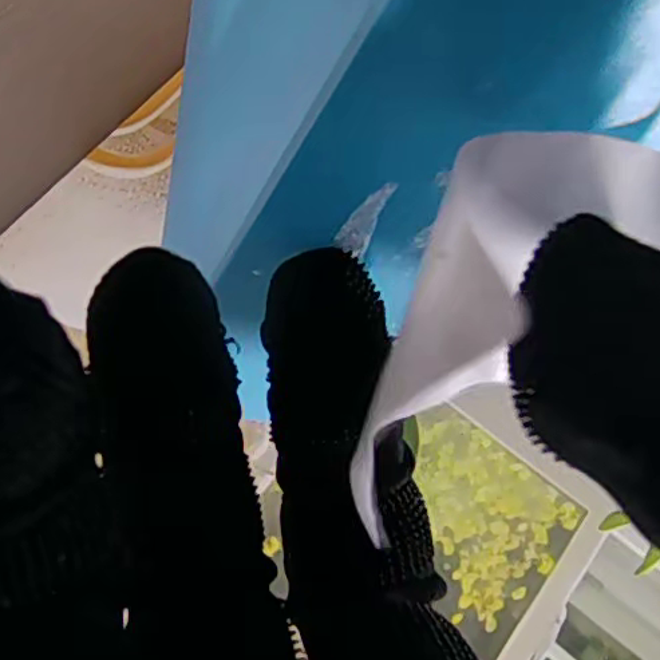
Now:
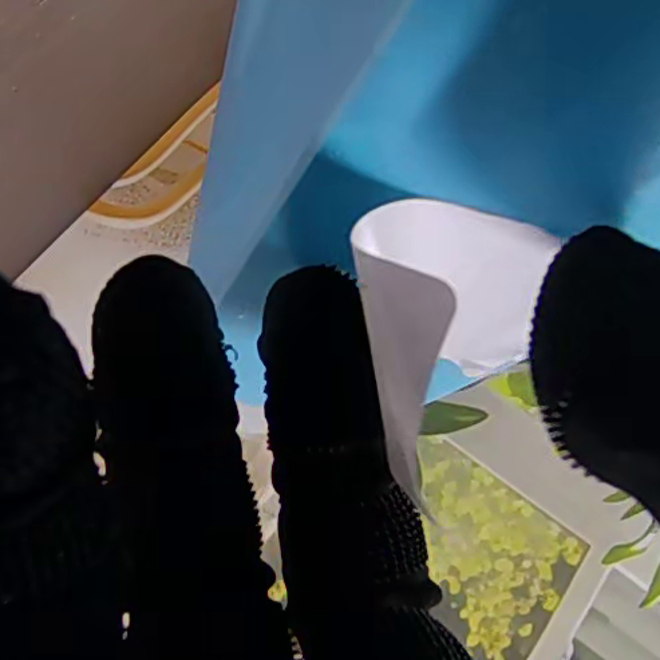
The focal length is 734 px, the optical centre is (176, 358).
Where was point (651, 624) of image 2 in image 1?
[645, 591]
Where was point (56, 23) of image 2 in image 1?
out of view
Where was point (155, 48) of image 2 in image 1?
out of view
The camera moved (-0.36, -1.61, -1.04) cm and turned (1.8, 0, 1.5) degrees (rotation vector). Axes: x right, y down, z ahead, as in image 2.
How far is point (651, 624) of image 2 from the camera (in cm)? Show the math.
Same point in image 1: (645, 591)
Lens distortion: small
Corrected for the turn = (645, 591) rotated by (-1.8, 0, -1.5) degrees = (656, 604)
Shift in y = 604 − 624 = -20 px
Pixels from centre = 604 − 358 = 246 px
Depth = (focal length × move down − pixels from centre × move ahead) ÷ shift = (734 × (-1.61) − 246 × (-1.04)) ÷ (-20) = (-1181.74 − (-255.84)) ÷ (-20) = -925.9 ÷ (-20) = 46.3 cm
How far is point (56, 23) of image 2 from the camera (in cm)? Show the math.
Same point in image 1: out of view, so can't triangulate
Depth ≈ 32.4 cm
